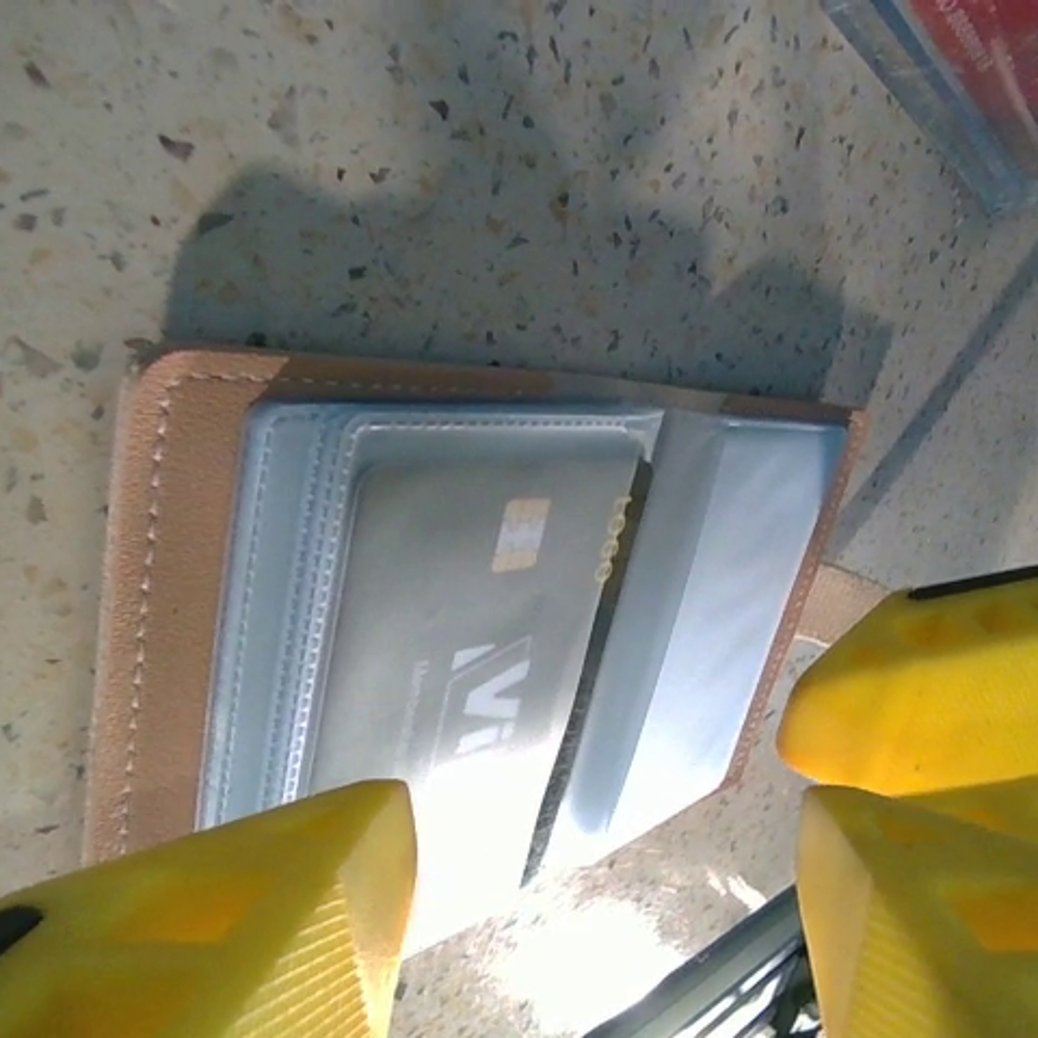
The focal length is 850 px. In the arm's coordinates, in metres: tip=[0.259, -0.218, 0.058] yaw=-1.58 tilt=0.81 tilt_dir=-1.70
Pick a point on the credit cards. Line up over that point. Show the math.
Credit cards: at (474, 628)
Spot straight below the gripper: (409, 669)
Error right in the image ≈ 0.011 m
Error up in the image ≈ 0.000 m
Image right, in the arm's axes = (cos(yaw), sin(yaw)) = (cos(-1.58), sin(-1.58)) = (-0.009, -1.000)
Image up, in the arm's axes = (-sin(yaw), cos(yaw)) = (1.000, -0.009)
Move = error right × image right + error up × image up = 0.011 × (-0.009, -1.000) + 0.000 × (1.000, -0.009) = (0.000, -0.011) m
Goal = tip + move = (0.259, -0.218) + (0.000, -0.011) = (0.259, -0.229) m
Length of the move = √(0.000² + (-0.011)²) = 0.011 m
Lined up already (within 0.02 m)? 0.011 < 0.02, so yes
